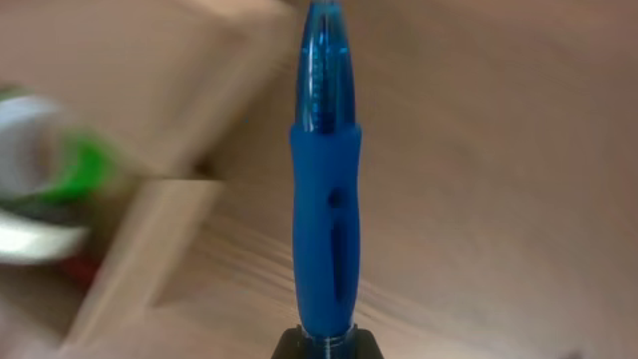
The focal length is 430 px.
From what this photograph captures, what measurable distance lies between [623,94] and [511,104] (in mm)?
84

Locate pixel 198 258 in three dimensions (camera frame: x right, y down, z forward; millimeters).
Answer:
(-103, 67, 369)

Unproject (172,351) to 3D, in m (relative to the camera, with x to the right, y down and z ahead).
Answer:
(-0.126, 0.149, 0.373)

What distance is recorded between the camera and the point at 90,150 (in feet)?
1.19

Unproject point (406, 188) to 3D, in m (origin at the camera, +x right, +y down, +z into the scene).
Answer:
(0.071, 0.008, 0.348)

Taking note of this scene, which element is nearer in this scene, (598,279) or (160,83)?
(160,83)

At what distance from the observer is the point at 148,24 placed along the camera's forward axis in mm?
310

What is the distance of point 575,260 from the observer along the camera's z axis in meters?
0.33

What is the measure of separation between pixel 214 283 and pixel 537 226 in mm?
268

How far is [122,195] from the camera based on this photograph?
37.8cm

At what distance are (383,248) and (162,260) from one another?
182 mm

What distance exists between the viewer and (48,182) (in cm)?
35.8

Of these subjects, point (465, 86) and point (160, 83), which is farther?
point (465, 86)

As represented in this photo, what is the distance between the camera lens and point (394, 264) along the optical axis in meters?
0.35

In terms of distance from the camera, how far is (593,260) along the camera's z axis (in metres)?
0.33

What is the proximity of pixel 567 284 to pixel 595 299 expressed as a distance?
2.4 centimetres

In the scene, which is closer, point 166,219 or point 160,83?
point 160,83

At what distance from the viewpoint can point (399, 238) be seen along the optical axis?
348 mm

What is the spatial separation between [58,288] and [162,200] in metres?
0.14

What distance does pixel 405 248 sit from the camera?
1.142 ft

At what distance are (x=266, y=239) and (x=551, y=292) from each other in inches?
9.18
